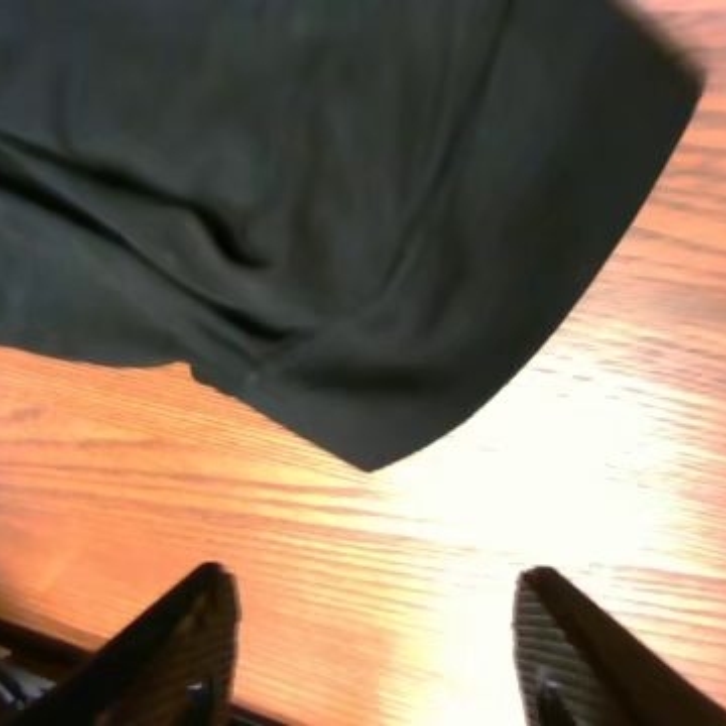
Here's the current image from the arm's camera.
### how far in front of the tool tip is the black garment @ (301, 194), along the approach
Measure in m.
0.150 m

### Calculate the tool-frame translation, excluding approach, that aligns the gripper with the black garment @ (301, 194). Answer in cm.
2.5 cm to the left / 3.1 cm up

